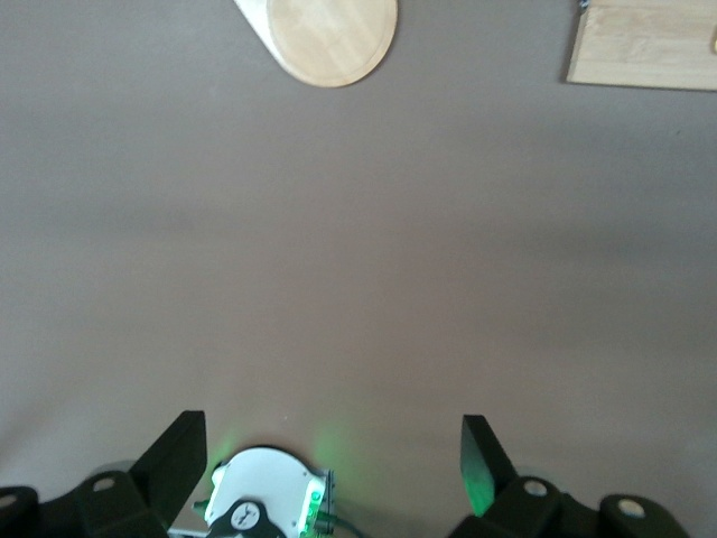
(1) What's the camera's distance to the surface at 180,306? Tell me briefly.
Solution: 59.7 cm from the camera.
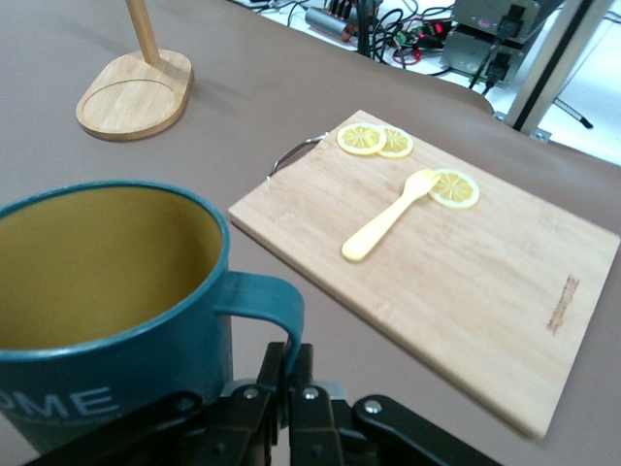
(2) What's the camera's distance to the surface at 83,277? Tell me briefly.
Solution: 14.5 cm from the camera.
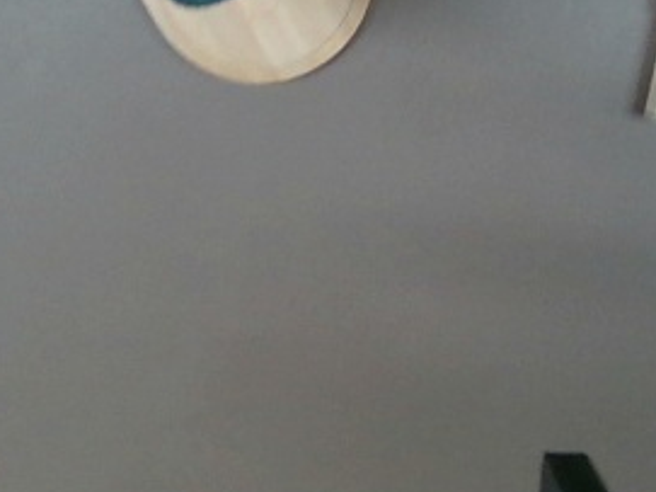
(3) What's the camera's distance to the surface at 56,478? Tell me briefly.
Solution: 63.4 cm from the camera.
